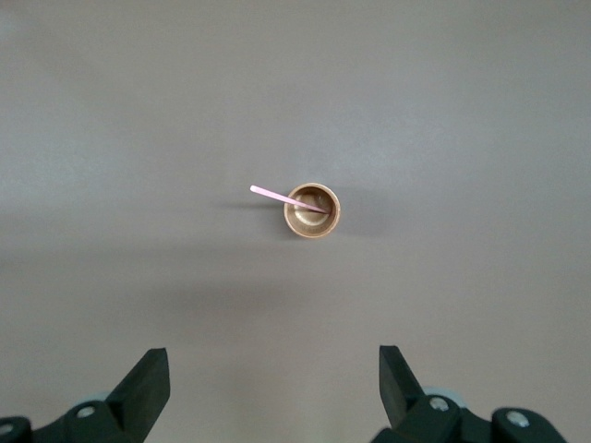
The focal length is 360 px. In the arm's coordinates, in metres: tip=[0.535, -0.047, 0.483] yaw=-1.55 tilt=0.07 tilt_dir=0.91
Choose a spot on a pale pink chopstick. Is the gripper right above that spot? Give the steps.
Pale pink chopstick: pixel (294, 202)
Where the gripper would land: (304, 236)
Error right in the picture ≈ -0.012 m
Error up in the picture ≈ 0.063 m
Picture right, in the arm's axes = (cos(yaw), sin(yaw)) = (cos(-1.55), sin(-1.55)) = (0.021, -1.000)
Picture up, in the arm's axes = (-sin(yaw), cos(yaw)) = (1.000, 0.021)
Move = error right × picture right + error up × picture up = -0.012 × (0.021, -1.000) + 0.063 × (1.000, 0.021) = (0.063, 0.013) m
Target = tip + move = (0.535, -0.047) + (0.063, 0.013) = (0.598, -0.034) m
Distance to move = √(0.063² + 0.013²) = 0.064 m
Lined up (within 0.02 m)? 0.064 ≥ 0.02, so no
